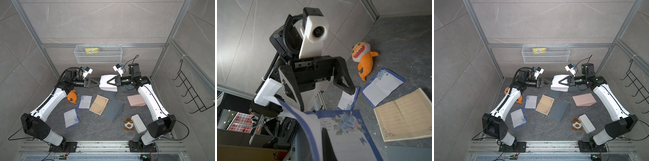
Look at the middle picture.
1. Please tell me the depth of point (217, 48) as seen from the camera. Answer in cm.
52.2
2. Nearer to camera: point (398, 59), or point (285, 43)?
point (285, 43)
3. between point (322, 69) and point (297, 141) which is further from camera
point (297, 141)
